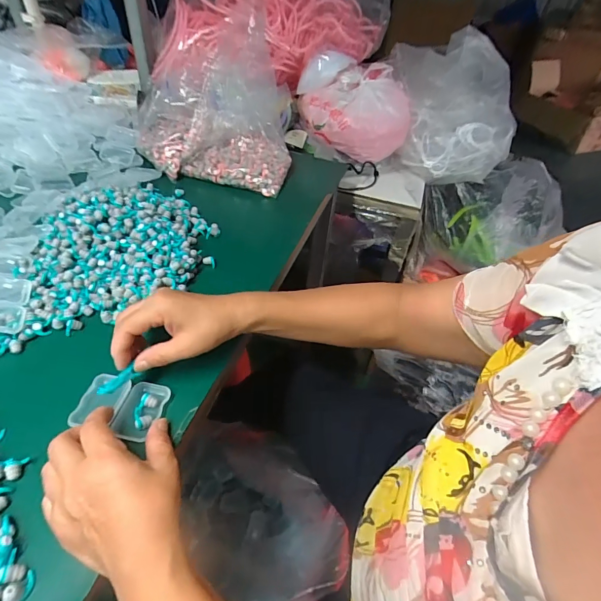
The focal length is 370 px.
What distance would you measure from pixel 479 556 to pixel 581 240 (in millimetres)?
203

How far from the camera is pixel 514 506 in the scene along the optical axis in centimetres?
21.7

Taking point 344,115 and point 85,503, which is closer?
point 85,503

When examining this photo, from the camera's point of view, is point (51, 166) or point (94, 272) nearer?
point (94, 272)

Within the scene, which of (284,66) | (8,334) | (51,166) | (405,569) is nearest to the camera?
(405,569)

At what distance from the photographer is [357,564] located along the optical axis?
0.359 m

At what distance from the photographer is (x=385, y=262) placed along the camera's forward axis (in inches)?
62.83

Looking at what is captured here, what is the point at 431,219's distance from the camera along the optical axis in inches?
37.17

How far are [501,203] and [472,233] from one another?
0.087 metres

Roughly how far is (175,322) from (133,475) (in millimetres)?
127

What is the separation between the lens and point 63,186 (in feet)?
2.008

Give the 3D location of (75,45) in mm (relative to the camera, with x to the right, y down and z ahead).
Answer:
(-485, -550, 790)

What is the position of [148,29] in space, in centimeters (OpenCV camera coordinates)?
(-32.5, -57.9, 78.3)

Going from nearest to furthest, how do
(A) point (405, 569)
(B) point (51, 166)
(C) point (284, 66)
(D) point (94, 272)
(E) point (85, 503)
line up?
(E) point (85, 503) < (A) point (405, 569) < (D) point (94, 272) < (B) point (51, 166) < (C) point (284, 66)

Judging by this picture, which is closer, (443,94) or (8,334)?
(8,334)

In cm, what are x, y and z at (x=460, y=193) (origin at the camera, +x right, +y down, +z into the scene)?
(37.8, -25.2, 86.6)

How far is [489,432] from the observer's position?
0.262 m

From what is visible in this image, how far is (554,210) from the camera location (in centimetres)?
89.5

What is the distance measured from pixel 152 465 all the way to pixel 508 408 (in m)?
0.266

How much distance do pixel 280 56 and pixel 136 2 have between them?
296 millimetres

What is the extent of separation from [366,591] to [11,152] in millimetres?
840

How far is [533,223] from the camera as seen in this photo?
868mm

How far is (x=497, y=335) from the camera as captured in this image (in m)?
0.287
